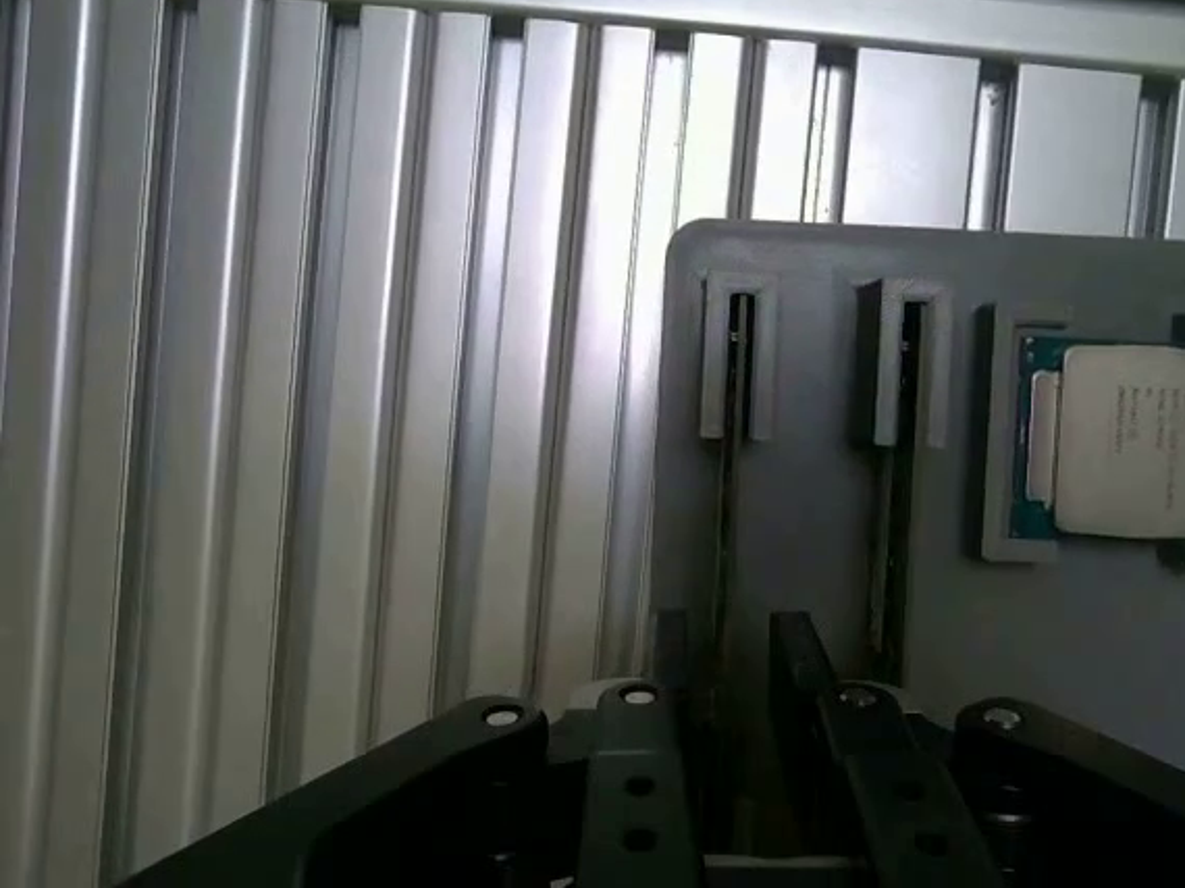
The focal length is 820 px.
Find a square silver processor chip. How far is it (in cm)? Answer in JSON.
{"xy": [1144, 410], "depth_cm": 17.7}
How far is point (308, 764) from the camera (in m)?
0.201
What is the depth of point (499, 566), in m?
0.201
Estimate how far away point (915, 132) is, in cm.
19.7
